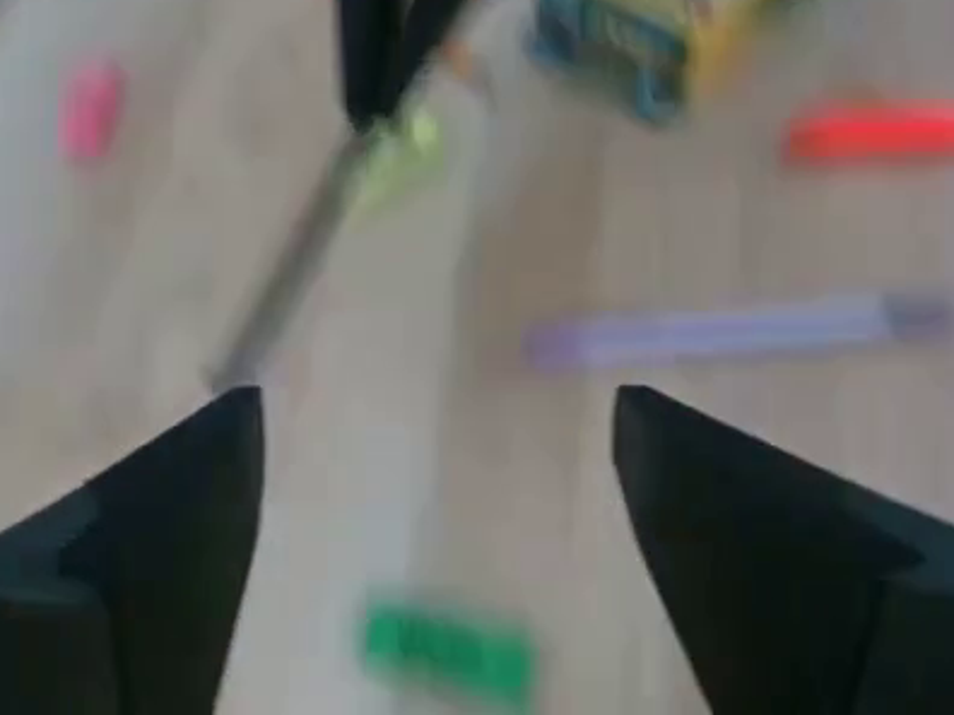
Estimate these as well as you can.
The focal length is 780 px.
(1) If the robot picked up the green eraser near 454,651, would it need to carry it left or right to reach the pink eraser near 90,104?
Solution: left
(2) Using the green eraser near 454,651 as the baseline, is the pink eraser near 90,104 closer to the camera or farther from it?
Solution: farther
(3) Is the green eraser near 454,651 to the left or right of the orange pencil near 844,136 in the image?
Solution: left
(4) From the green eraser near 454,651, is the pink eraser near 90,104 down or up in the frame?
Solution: up
